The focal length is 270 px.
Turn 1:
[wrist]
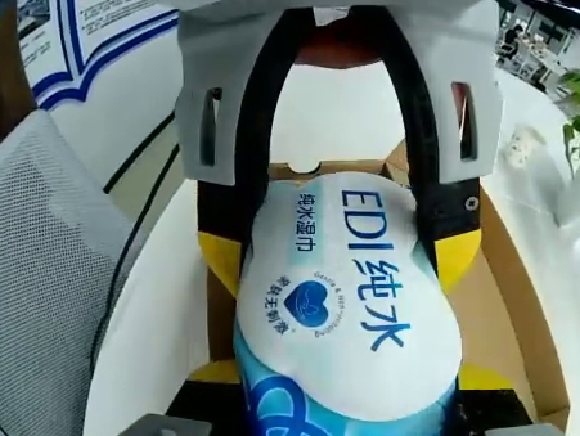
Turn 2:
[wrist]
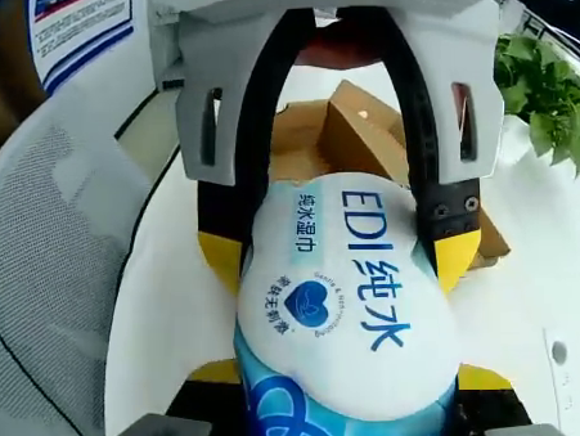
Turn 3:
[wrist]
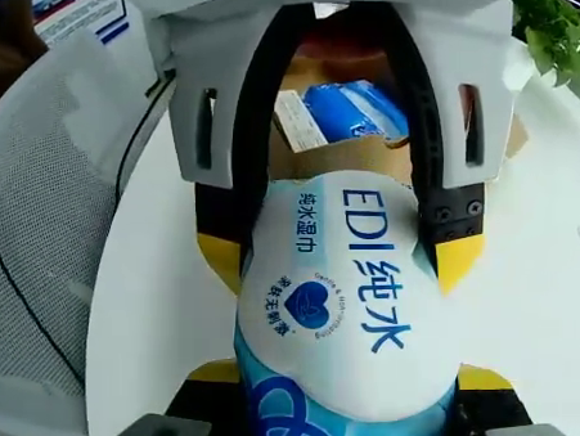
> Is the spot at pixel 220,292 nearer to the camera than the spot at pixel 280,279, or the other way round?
spot at pixel 280,279
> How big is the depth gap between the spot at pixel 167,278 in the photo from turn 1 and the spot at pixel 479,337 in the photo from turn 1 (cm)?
7.2
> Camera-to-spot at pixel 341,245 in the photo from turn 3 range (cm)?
9.7
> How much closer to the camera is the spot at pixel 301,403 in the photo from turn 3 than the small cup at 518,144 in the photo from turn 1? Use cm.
29.8
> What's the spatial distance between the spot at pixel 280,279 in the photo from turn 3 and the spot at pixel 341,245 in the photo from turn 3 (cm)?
2.6
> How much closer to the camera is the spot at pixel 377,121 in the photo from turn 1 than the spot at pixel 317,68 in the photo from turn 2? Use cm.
21.1
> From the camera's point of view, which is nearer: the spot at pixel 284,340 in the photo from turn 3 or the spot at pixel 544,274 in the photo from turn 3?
spot at pixel 284,340 in the photo from turn 3
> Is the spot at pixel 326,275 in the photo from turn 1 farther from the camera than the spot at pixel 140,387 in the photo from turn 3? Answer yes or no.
no
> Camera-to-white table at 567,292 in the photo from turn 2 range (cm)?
26.8
